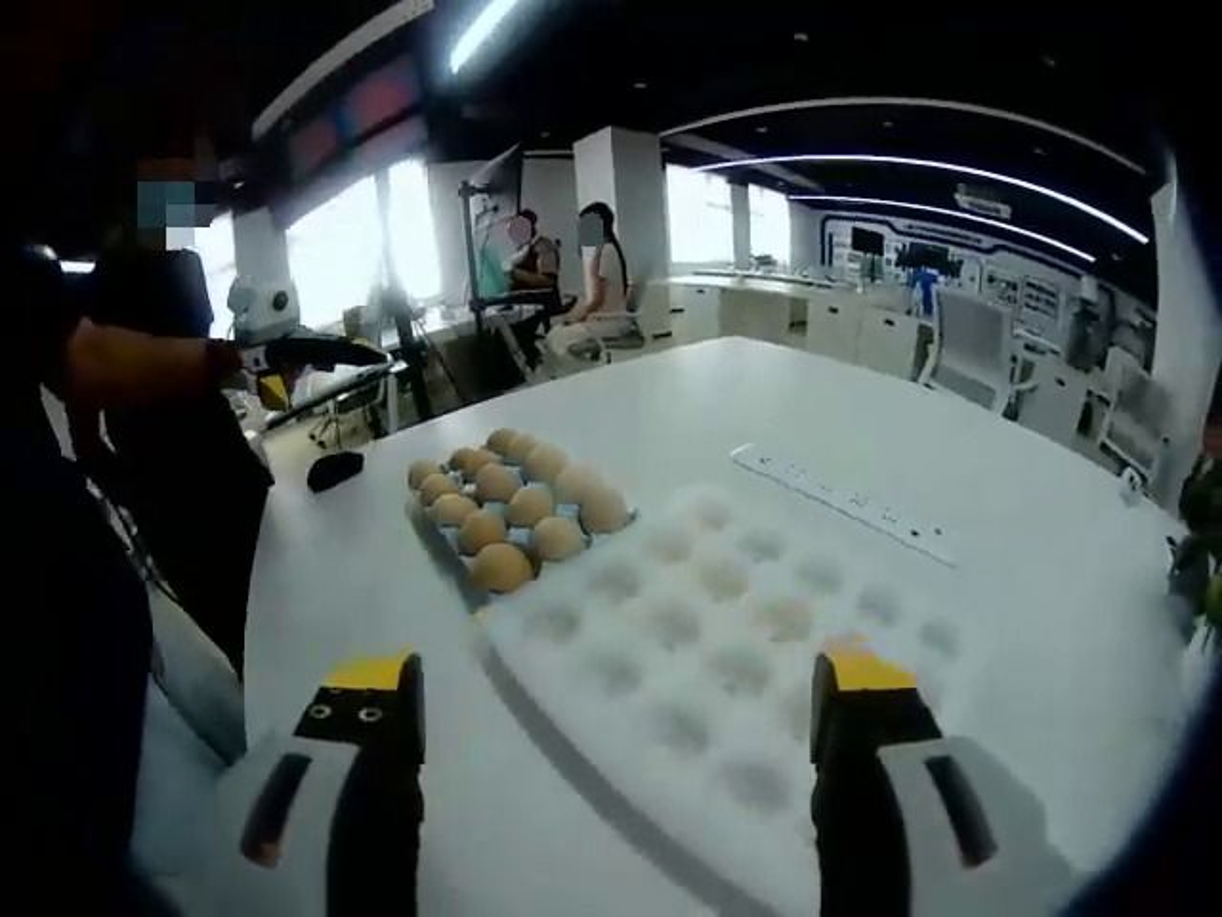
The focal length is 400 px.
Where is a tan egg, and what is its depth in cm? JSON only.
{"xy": [503, 568], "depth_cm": 26.2}
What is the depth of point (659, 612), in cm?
24.1
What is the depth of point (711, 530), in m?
0.307
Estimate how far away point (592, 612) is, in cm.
24.4
